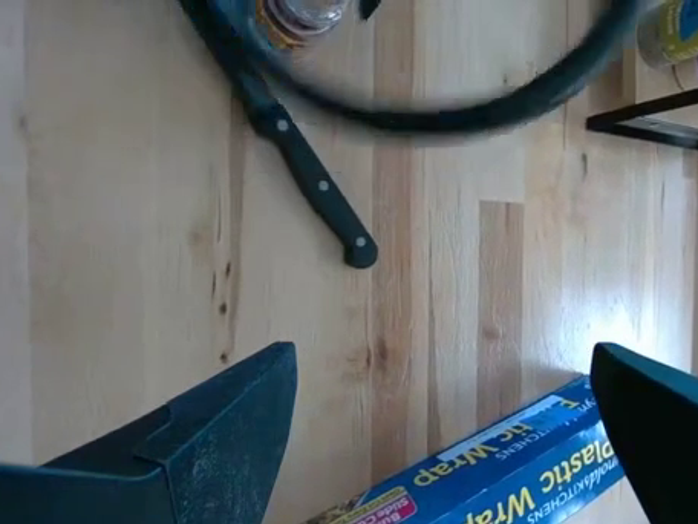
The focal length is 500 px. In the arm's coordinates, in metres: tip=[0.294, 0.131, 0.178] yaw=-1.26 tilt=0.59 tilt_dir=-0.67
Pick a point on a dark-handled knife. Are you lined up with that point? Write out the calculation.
Dark-handled knife: pixel (270, 117)
Where the gripper would land: (250, 297)
Error right in the image: about 0.009 m
Error up in the image: about 0.098 m
Image right, in the arm's axes = (cos(yaw), sin(yaw)) = (cos(-1.26), sin(-1.26)) = (0.306, -0.952)
Image up, in the arm's axes = (-sin(yaw), cos(yaw)) = (0.952, 0.306)
Move = error right * image right + error up * image up = 0.009 * (0.306, -0.952) + 0.098 * (0.952, 0.306) = (0.096, 0.021) m
Goal = tip + move = (0.294, 0.131) + (0.096, 0.021) = (0.390, 0.152) m
Length of the move = sqrt(0.096^2 + 0.021^2) = 0.098 m
Lined up (within 0.02 m)? 0.098 >= 0.02, so no
